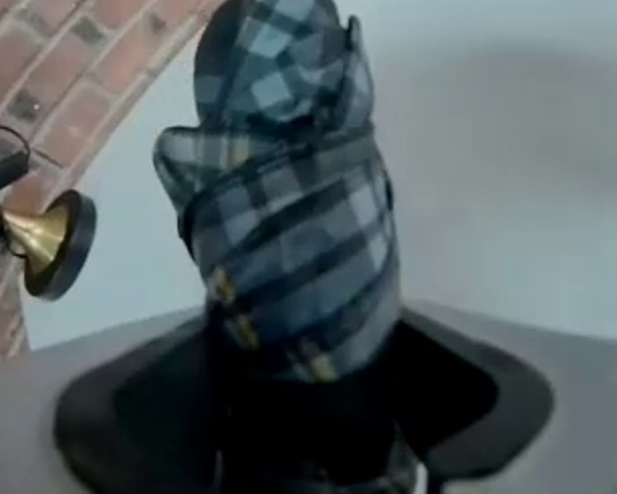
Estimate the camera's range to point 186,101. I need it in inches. 12.0 inches
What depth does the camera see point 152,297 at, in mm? 243 millimetres
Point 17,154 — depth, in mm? 238 millimetres
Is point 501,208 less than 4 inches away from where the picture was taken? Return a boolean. False
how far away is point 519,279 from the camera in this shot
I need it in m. 0.150 metres
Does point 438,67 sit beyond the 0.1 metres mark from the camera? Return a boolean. True
